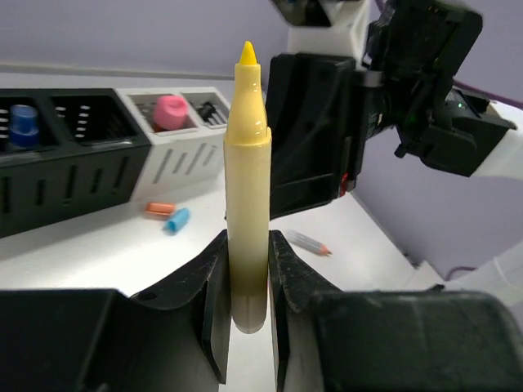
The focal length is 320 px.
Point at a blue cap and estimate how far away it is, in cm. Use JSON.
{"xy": [24, 131], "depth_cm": 31.8}
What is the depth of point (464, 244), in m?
0.753
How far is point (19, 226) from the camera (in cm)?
37.1
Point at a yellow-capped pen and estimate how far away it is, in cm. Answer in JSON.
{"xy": [248, 138], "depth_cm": 9.0}
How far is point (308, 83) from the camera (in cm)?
20.7
